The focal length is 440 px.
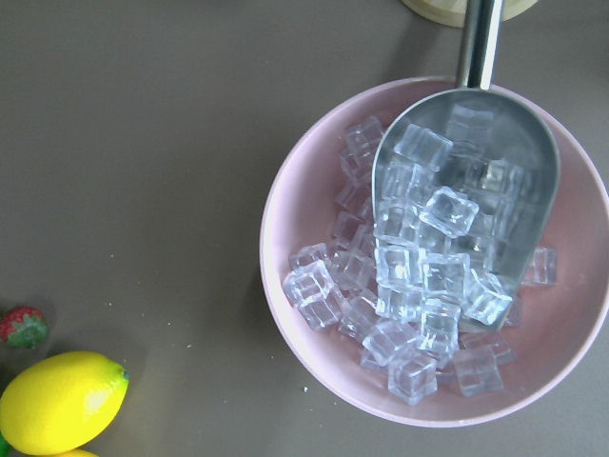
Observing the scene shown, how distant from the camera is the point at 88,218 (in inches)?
14.32

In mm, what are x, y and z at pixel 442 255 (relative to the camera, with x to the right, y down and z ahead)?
(79, 17, 255)

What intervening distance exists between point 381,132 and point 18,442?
0.316m

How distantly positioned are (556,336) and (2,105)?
1.500 ft

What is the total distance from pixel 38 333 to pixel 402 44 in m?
0.367

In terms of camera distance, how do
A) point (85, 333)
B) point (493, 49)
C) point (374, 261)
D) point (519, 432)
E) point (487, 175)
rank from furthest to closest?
point (85, 333) > point (519, 432) > point (374, 261) > point (487, 175) > point (493, 49)

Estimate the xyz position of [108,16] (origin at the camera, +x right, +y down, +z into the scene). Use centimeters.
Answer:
(-16.8, -17.9, 37.4)

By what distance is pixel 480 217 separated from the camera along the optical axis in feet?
0.843

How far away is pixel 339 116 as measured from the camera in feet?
0.862

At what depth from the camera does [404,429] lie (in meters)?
0.335

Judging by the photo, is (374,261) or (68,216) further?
(68,216)

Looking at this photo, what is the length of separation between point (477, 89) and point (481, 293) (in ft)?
0.365

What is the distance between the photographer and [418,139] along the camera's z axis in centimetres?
25.9

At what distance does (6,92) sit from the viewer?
376 millimetres

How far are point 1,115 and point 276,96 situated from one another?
9.34 inches

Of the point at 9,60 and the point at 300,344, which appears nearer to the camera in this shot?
the point at 300,344

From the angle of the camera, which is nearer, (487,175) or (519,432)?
(487,175)

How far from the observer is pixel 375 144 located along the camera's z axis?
284 millimetres

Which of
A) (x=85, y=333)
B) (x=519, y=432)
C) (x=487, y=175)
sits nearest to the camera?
(x=487, y=175)

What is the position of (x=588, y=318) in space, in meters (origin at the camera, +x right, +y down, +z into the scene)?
(0.159, 0.051, 0.246)

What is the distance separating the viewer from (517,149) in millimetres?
246

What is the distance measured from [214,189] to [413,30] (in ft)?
0.674

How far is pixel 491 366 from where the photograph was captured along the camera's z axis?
0.261 m
